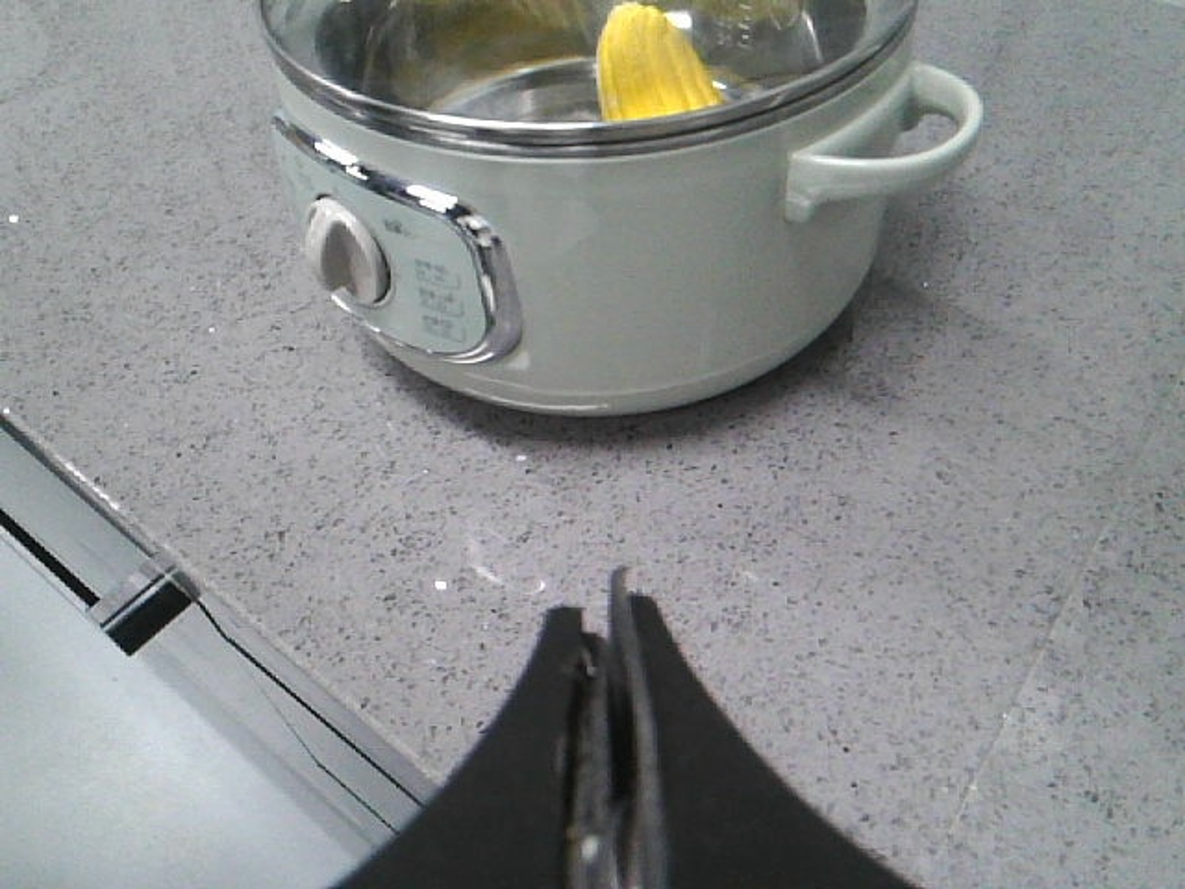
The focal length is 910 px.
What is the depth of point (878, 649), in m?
0.305
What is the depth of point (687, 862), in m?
0.063
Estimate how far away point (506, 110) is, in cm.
44.7
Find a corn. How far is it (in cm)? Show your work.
Position in the image: (652, 75)
Endpoints: (599, 64), (694, 53)
Size in the image = sqrt((694 - 599)^2 + (64 - 53)^2) = 96 px
Actual size ≈ 4.1 cm
Distance from the camera = focal length * actual size / size in the image = 910 * 4.1 / 96 = 38.9 cm
